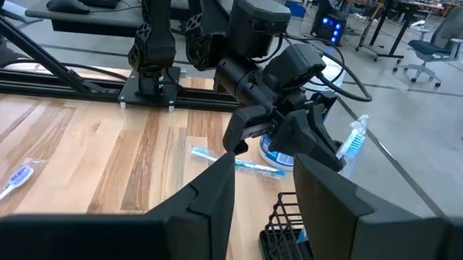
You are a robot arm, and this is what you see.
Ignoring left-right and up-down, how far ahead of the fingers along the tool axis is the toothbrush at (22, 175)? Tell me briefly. Around 0.222 metres forward.
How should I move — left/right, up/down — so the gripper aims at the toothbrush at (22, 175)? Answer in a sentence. Slide 0.333 metres left and 0.151 metres down.
